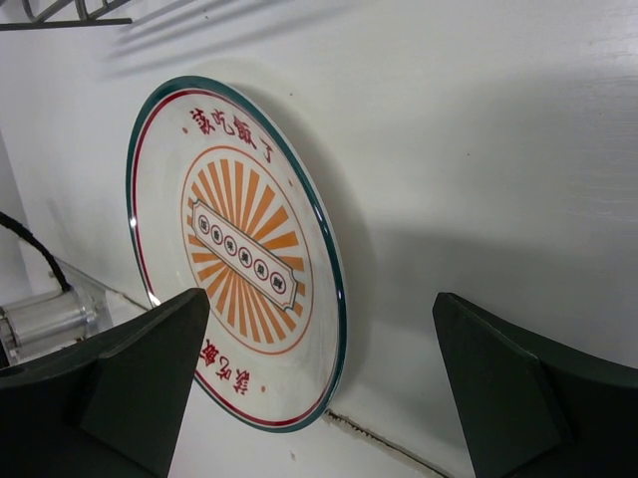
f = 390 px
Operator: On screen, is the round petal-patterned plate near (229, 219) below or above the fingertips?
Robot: Above
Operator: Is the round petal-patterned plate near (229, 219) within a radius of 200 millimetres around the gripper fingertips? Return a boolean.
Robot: True
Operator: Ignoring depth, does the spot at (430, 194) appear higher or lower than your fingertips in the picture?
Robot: Higher
